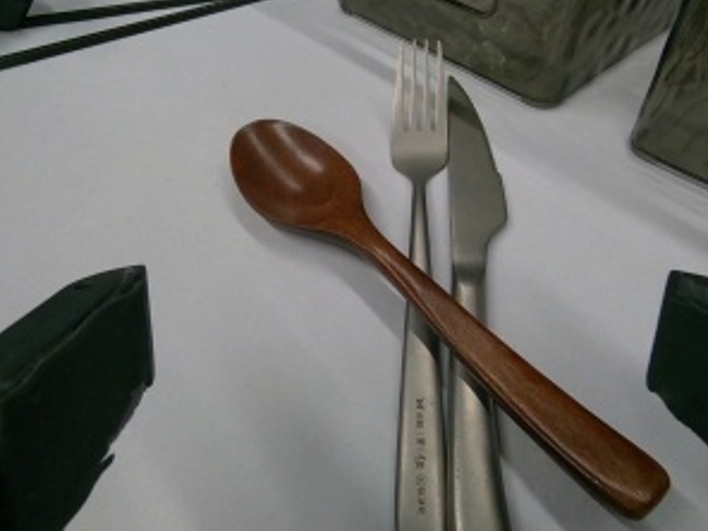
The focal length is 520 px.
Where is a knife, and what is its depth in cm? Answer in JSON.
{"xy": [474, 489], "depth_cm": 12.9}
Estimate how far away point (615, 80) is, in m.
0.236
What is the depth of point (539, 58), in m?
0.213
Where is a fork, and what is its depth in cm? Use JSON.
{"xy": [419, 149], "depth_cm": 21.4}
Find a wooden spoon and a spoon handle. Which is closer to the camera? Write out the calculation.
Wooden spoon: pixel (300, 182), depth ≈ 18.6 cm
Spoon handle: pixel (620, 472), depth ≈ 11.4 cm
Comparison: 11.4 < 18.6
Answer: spoon handle
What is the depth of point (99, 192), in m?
0.221
